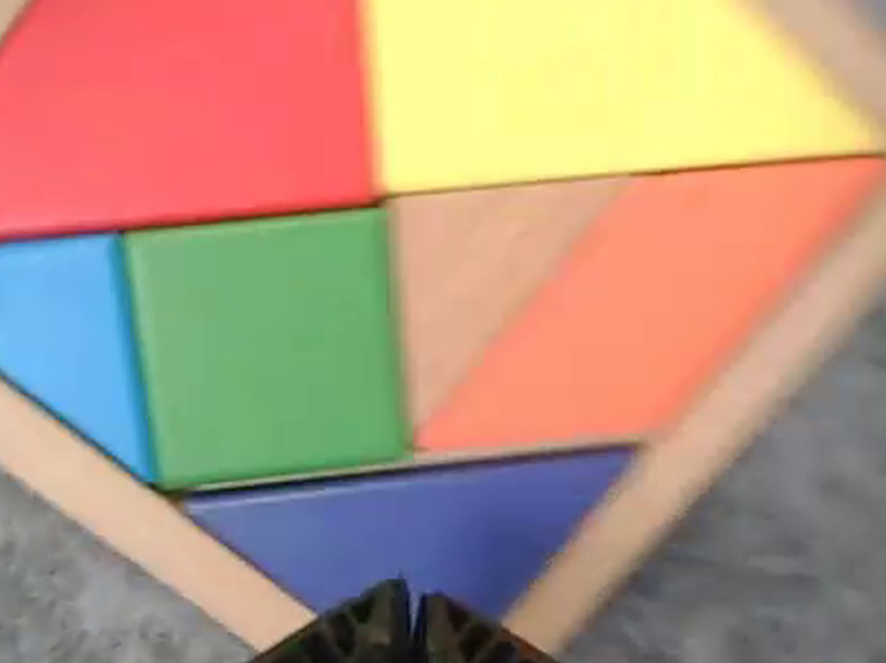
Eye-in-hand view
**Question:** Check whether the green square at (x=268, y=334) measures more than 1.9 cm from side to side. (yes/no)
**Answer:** Yes

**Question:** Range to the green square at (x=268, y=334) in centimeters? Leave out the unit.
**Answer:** 14.1

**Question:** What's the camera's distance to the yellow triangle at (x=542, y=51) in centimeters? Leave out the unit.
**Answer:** 13.5

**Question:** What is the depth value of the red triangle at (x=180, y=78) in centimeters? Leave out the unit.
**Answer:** 13.2

